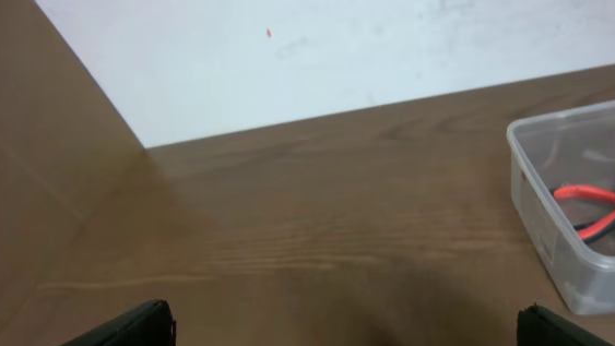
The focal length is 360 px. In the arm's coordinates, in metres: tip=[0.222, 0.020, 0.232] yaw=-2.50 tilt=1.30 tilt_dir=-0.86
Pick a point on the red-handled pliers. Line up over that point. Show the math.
Red-handled pliers: at (576, 191)
Spot straight below the gripper: below the picture
Error right in the picture: about 0.209 m
Error up in the picture: about 0.245 m
Picture right, in the arm's axes = (cos(yaw), sin(yaw)) = (cos(-2.50), sin(-2.50)) = (-0.801, -0.598)
Picture up, in the arm's axes = (-sin(yaw), cos(yaw)) = (0.598, -0.801)
Move = error right * picture right + error up * picture up = 0.209 * (-0.801, -0.598) + 0.245 * (0.598, -0.801) = (-0.021, -0.321) m
Goal = tip + move = (0.222, 0.020) + (-0.021, -0.321) = (0.201, -0.301) m
Length of the move = sqrt((-0.021)^2 + (-0.321)^2) = 0.322 m
Lined up before moving (within 0.02 m)? 0.322 >= 0.02, so no
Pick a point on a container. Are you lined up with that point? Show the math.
Container: at (576, 145)
Spot straight below the gripper: below the picture
Error right in the picture: about 0.215 m
Error up in the picture: about 0.275 m
Picture right, in the arm's axes = (cos(yaw), sin(yaw)) = (cos(-2.50), sin(-2.50)) = (-0.801, -0.598)
Picture up, in the arm's axes = (-sin(yaw), cos(yaw)) = (0.598, -0.801)
Move = error right * picture right + error up * picture up = 0.215 * (-0.801, -0.598) + 0.275 * (0.598, -0.801) = (-0.008, -0.349) m
Goal = tip + move = (0.222, 0.020) + (-0.008, -0.349) = (0.214, -0.329) m
Length of the move = sqrt((-0.008)^2 + (-0.349)^2) = 0.349 m
Lined up (within 0.02 m)? 0.349 >= 0.02, so no
